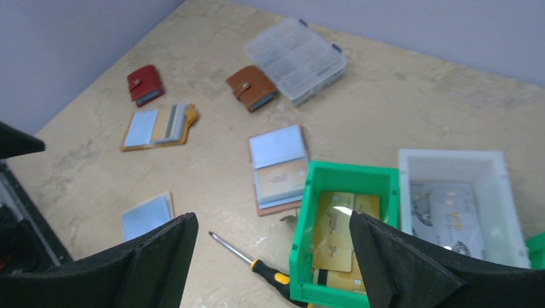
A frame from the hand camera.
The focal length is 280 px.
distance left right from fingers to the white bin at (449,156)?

About 22.4 cm right.

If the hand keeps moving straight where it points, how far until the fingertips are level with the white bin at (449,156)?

I'd say 16.3 cm.

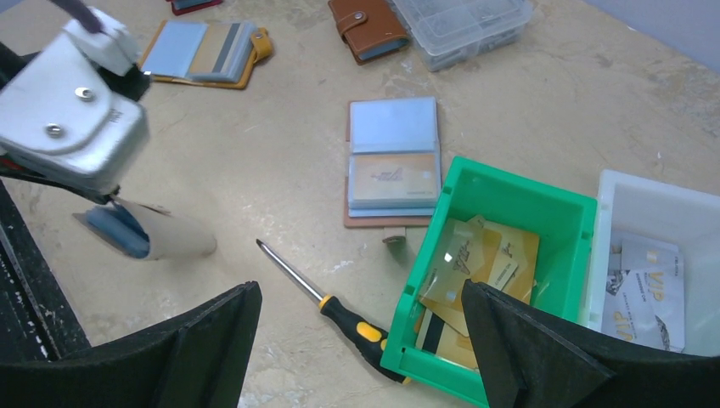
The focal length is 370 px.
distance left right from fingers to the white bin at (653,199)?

About 23.7 cm right.

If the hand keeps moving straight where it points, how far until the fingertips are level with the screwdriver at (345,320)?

I'd say 7.0 cm.

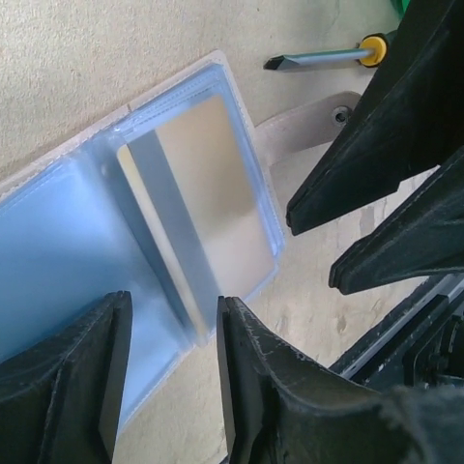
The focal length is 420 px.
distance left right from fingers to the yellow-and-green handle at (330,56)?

About 8.5 cm right.

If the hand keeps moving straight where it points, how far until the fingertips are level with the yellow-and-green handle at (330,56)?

I'd say 14.9 cm.

